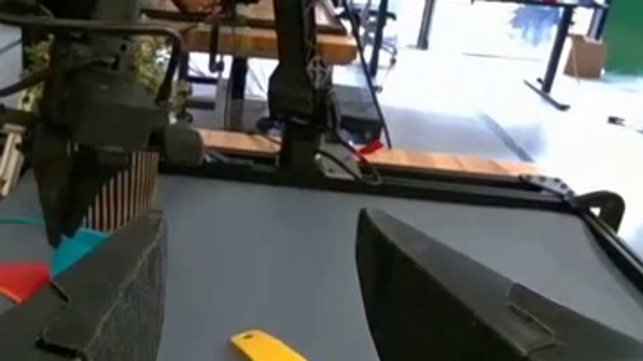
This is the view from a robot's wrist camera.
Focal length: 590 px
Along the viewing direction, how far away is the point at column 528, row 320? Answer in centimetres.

approx. 7.3 cm

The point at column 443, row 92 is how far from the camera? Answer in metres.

approx. 4.105 m

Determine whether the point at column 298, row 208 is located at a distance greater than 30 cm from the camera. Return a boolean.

true

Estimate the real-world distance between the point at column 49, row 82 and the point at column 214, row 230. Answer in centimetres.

approx. 32.0 cm

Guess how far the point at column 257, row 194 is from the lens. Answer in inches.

approx. 29.3 in

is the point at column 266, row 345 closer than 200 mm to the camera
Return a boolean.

false

